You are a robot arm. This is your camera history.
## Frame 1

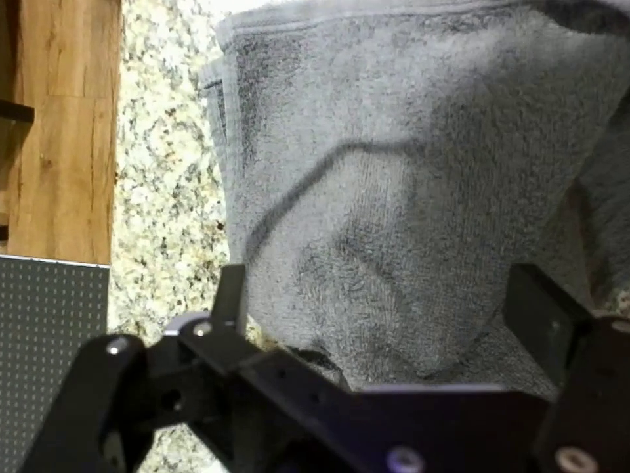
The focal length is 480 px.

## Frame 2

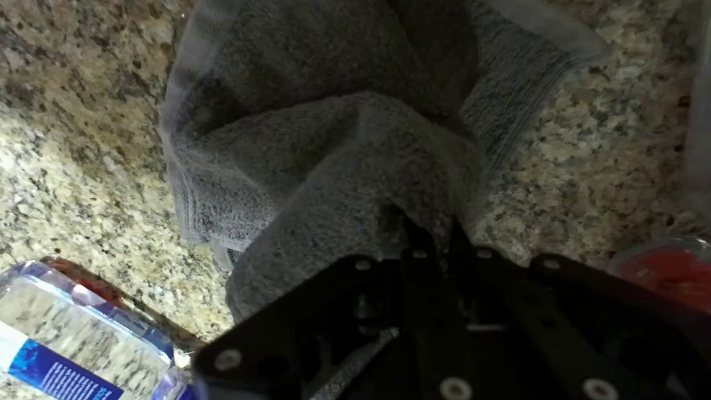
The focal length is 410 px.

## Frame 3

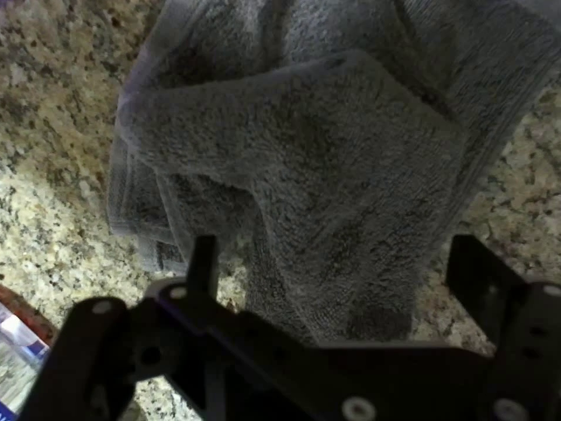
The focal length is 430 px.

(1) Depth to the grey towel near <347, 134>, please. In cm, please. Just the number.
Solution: 20.2
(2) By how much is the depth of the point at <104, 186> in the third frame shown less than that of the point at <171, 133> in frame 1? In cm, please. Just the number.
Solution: 5.0
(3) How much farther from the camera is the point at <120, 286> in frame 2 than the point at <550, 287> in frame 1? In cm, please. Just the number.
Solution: 18.9
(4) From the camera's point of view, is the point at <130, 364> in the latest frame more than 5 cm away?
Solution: yes
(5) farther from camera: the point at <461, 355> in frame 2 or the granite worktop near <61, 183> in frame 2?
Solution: granite worktop near <61, 183> in frame 2
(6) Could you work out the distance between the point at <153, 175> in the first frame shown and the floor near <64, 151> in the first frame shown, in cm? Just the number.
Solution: 101.1
